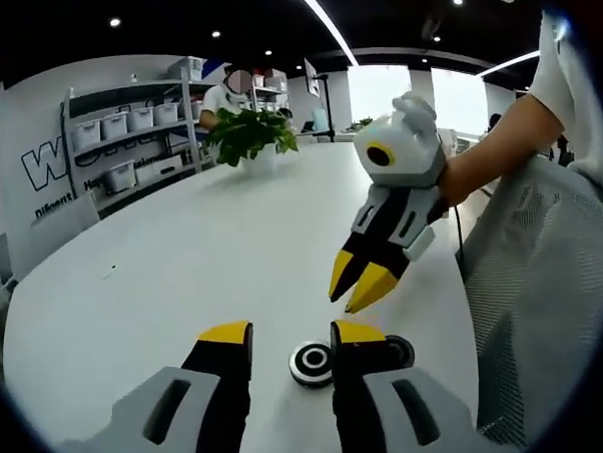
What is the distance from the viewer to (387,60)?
3.887 m

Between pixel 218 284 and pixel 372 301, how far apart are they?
19.9 centimetres

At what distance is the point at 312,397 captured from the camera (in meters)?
0.128

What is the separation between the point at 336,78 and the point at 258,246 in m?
5.936

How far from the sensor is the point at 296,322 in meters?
0.202

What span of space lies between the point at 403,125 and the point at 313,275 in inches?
7.94

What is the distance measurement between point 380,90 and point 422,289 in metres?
5.792

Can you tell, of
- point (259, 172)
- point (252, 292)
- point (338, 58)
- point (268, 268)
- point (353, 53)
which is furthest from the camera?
point (338, 58)

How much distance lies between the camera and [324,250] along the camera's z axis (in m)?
0.318

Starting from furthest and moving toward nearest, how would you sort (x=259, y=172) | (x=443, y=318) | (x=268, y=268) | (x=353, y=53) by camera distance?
(x=353, y=53) → (x=259, y=172) → (x=268, y=268) → (x=443, y=318)

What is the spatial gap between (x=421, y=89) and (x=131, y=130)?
603.5 centimetres

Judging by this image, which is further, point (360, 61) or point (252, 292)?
point (360, 61)

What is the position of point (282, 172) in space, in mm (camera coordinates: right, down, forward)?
(-74, -215, 829)

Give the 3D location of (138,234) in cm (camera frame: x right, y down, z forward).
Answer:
(-43.9, 2.0, 44.9)

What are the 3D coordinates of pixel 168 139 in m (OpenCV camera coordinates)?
(-1.758, -1.151, 2.243)

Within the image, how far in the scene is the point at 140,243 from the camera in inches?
15.66

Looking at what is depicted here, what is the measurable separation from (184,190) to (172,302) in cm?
70.5

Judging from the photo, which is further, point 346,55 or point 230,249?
point 346,55

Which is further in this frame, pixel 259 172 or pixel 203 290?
pixel 259 172

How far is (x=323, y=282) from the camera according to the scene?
0.835 feet

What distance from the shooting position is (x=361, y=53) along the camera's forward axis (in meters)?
3.629

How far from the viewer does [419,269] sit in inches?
9.82

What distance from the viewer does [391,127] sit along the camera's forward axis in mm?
149
